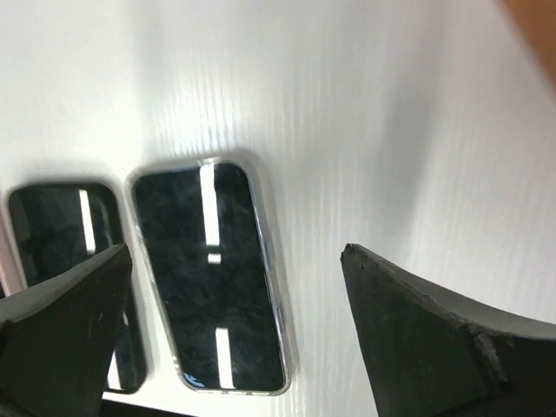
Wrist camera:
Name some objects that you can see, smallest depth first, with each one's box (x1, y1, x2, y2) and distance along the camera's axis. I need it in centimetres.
- black smartphone: [133, 162, 286, 392], 20.7 cm
- black smartphone: [9, 182, 146, 394], 23.4 cm

